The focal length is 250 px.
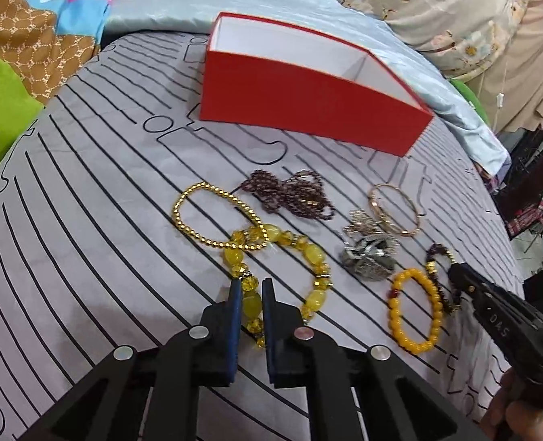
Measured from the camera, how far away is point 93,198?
5.20 inches

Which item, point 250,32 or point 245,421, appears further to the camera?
point 250,32

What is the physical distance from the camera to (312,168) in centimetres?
20.0

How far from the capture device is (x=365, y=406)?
53mm

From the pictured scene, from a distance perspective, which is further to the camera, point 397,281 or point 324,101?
point 324,101

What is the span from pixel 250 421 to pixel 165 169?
166 mm

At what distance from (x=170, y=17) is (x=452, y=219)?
0.493m

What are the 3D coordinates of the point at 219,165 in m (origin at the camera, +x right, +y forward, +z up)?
(-0.038, 0.175, 0.040)

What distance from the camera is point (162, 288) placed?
122mm

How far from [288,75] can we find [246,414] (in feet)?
0.729

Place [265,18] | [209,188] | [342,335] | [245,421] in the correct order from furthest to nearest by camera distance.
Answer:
[265,18]
[209,188]
[342,335]
[245,421]

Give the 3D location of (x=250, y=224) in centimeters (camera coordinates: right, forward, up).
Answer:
(-1.3, 15.9, -0.2)

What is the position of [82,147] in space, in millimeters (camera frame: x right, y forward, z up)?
(-146, 147, 58)

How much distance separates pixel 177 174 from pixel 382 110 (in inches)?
7.33

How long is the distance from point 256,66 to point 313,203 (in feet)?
0.360

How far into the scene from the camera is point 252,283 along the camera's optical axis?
0.135m

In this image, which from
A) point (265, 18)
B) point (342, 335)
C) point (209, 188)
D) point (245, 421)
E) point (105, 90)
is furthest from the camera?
point (265, 18)

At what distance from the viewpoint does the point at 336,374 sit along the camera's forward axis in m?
0.055

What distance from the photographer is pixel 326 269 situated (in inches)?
6.09

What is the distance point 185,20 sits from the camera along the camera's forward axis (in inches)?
11.19

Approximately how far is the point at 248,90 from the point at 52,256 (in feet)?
0.601

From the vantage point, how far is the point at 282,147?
0.204 m

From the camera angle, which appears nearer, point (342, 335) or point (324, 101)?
point (342, 335)
